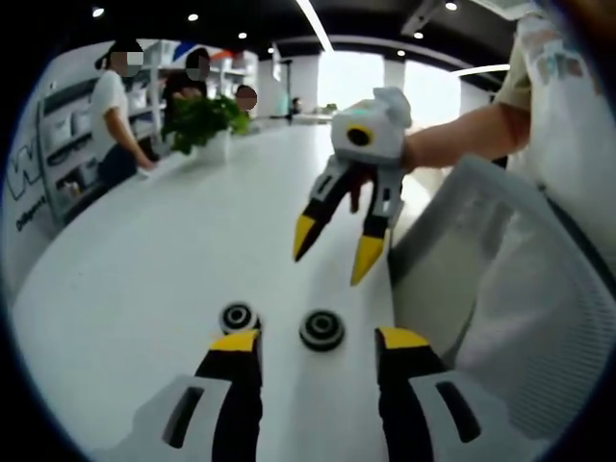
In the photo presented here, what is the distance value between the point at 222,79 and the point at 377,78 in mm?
3470

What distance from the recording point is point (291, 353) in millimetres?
177

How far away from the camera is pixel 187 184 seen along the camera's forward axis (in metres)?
0.54

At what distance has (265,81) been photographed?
3741 millimetres

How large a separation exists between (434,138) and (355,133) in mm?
152

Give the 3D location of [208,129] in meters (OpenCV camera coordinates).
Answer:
(-0.378, -0.381, 0.582)

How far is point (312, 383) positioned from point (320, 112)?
4.43 metres

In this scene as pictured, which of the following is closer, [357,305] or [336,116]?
[336,116]

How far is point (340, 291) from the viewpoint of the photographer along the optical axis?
243 millimetres

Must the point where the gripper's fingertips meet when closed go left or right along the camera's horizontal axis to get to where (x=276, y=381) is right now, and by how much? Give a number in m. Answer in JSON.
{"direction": "left", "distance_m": 0.039}

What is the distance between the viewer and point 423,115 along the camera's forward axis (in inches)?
148.70

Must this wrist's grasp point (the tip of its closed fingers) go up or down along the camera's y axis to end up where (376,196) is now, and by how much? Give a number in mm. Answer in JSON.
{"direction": "up", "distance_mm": 99}

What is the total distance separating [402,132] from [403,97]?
37mm

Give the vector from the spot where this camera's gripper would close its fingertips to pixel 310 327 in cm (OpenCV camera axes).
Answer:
(-0.8, 2.8, 6.7)

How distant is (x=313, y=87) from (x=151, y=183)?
15.820 feet

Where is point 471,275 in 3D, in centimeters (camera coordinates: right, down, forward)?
(17.9, 4.4, 18.3)

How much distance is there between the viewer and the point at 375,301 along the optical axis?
0.751 ft

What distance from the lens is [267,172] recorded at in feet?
1.90

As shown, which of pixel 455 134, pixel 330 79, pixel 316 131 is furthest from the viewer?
pixel 330 79

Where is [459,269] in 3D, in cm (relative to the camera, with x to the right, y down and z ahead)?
(17.2, 3.9, 19.8)

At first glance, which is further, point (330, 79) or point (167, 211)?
point (330, 79)

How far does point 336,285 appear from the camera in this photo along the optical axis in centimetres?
25.0

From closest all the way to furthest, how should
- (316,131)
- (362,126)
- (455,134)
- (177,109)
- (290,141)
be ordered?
(362,126) < (455,134) < (177,109) < (290,141) < (316,131)

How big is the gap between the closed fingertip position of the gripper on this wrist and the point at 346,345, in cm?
9.0

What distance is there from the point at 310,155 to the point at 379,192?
2.022 feet

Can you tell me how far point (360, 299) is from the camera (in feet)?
0.76

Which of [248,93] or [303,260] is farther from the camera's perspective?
[248,93]
